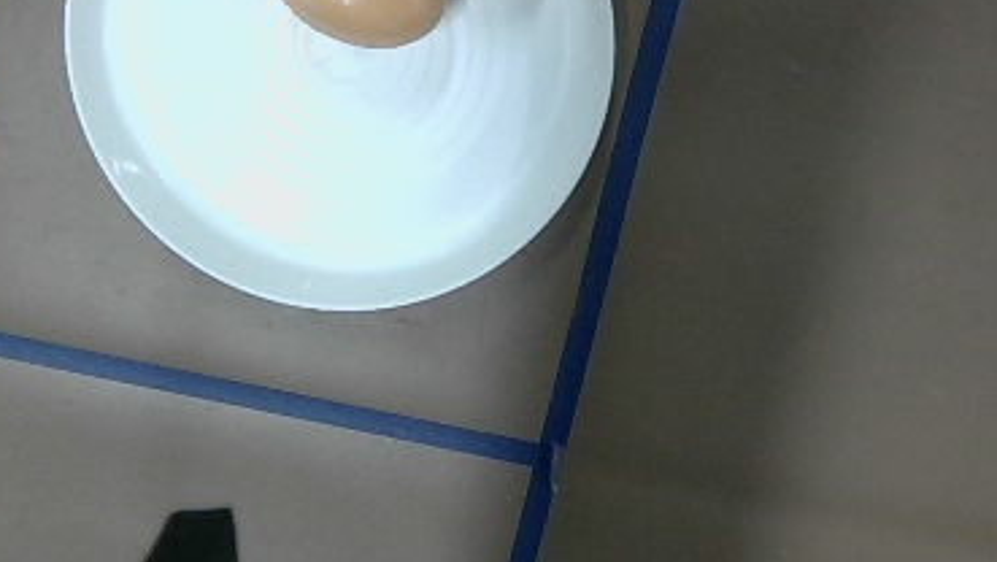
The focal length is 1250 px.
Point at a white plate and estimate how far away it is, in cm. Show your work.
Pixel: (312, 168)
Endpoints: (66, 37), (611, 37)
Span in pixels = 611 - 66 = 545 px
Physical span ≈ 18.1 cm
Depth = focal length · physical span / span in pixels = 1250 · 18.1 / 545 = 41.5 cm
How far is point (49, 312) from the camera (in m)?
0.46
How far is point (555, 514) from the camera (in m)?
0.47
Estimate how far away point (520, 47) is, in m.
0.42
